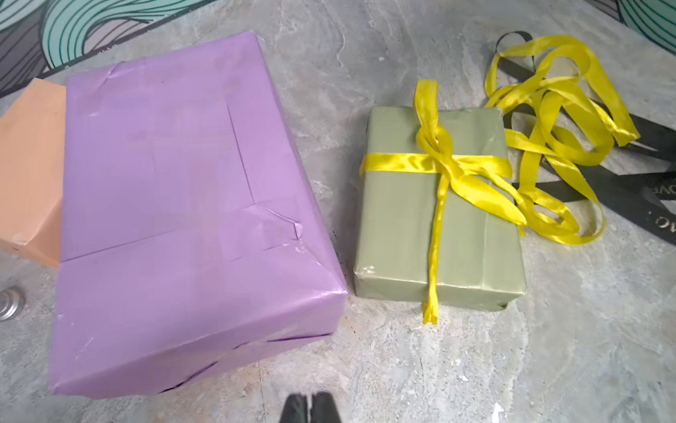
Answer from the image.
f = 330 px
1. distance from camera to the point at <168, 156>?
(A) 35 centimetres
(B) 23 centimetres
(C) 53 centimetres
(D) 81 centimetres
(B) 23 centimetres
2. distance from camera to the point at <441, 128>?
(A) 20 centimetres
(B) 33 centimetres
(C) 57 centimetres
(B) 33 centimetres
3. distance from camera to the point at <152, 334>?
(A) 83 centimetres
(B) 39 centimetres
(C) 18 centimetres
(C) 18 centimetres
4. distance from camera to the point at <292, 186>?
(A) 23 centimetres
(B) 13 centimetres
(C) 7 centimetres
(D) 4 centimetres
(A) 23 centimetres
